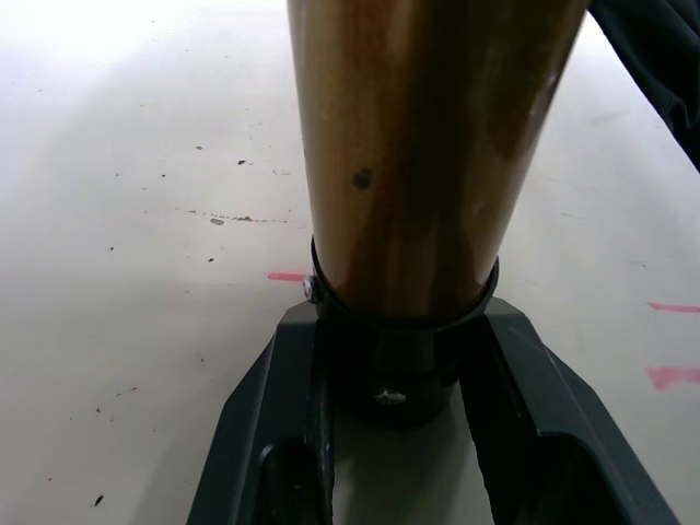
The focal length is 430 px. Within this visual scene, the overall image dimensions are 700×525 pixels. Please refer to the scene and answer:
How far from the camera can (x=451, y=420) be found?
0.087 meters

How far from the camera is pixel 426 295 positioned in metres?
0.062

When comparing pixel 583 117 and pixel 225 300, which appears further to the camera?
pixel 583 117

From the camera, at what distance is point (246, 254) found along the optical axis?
4.52 inches

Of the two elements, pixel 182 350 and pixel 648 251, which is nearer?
pixel 182 350

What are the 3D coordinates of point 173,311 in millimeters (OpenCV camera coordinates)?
(-43, 12, 102)

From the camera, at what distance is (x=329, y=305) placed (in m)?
0.070

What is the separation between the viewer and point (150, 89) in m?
0.169

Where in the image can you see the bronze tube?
(426, 142)

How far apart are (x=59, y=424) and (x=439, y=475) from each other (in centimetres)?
7.5

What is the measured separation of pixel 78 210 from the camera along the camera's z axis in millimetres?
124

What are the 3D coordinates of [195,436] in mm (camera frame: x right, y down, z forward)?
(-31, 34, 83)

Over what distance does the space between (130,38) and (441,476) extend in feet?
0.714

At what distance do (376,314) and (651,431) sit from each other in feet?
0.215

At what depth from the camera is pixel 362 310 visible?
0.066 m

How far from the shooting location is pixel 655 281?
0.371 feet

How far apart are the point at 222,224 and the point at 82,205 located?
4.3cm

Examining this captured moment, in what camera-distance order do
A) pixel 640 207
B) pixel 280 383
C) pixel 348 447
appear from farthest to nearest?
1. pixel 640 207
2. pixel 348 447
3. pixel 280 383
